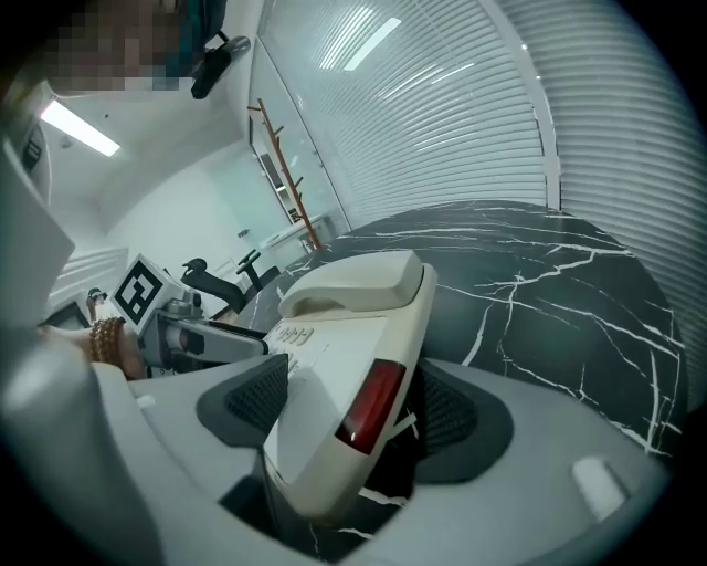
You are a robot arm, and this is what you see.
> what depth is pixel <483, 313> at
It's about 0.148 meters away.
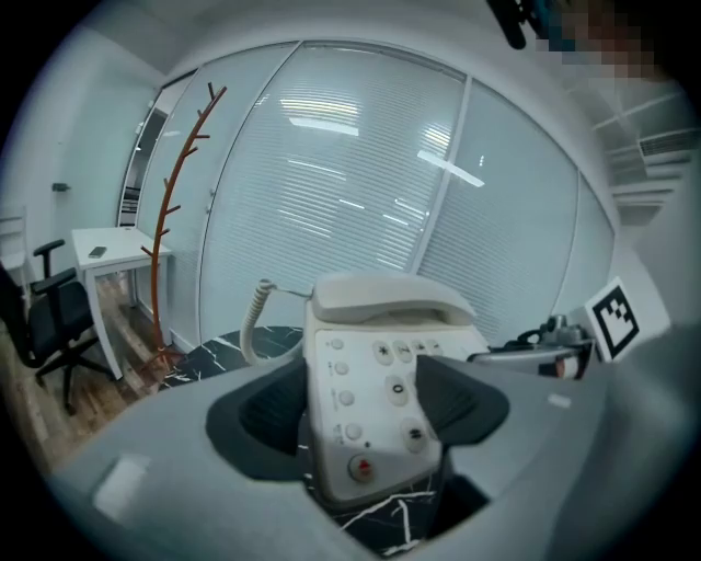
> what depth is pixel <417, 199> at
It's about 0.698 meters away.
